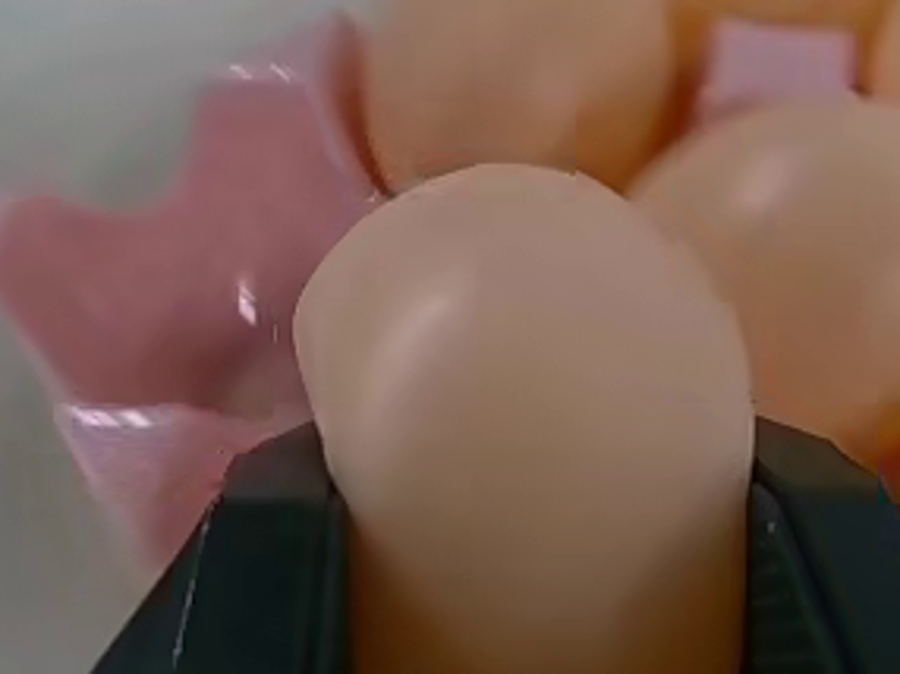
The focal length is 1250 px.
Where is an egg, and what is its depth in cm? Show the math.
Location: (520, 360)
Edge pixels: (350, 516), (751, 453)
Size in pixels = √((751 - 350)² + (516 - 453)²) = 406 px
Physical size ≈ 2.5 cm
Depth = focal length · physical size / size in pixels = 1250 · 2.5 / 406 = 7.7 cm
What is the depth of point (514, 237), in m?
0.080
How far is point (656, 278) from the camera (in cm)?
8.2
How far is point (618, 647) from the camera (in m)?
0.074
